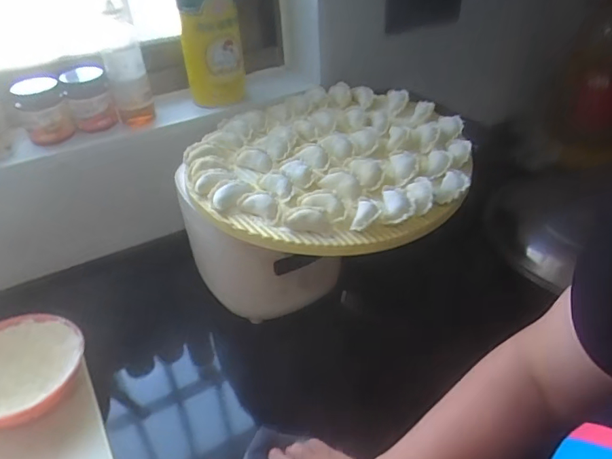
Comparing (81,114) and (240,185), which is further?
(81,114)

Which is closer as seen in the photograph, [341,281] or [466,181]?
[466,181]

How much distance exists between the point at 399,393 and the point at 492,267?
0.25 meters

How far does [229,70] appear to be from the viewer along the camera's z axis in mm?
830

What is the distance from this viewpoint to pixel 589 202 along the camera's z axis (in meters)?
0.72

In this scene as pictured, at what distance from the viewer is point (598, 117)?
1013 millimetres

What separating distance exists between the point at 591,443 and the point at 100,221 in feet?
2.59

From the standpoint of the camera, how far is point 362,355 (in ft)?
2.55

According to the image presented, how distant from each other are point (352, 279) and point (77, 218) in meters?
0.47

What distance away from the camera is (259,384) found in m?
0.77

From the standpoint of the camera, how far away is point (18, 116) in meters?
0.72

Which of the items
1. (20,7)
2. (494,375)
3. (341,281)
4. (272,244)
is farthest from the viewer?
(20,7)

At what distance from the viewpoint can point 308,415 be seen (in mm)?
790

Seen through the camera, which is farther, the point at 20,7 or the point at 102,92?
the point at 20,7

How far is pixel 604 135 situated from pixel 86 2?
3.550 feet

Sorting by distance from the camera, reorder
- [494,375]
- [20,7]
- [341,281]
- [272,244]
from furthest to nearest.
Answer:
1. [20,7]
2. [341,281]
3. [272,244]
4. [494,375]

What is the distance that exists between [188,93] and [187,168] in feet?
0.72

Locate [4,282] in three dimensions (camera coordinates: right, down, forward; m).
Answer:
(-0.517, 0.090, 0.843)

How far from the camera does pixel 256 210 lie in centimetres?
59.2

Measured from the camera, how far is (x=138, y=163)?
2.583 ft

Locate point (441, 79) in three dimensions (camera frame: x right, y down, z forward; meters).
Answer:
(0.324, -0.359, 1.180)

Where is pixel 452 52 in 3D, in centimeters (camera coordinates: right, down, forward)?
(33.5, -40.4, 112.4)

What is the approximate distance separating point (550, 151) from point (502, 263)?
0.40 metres
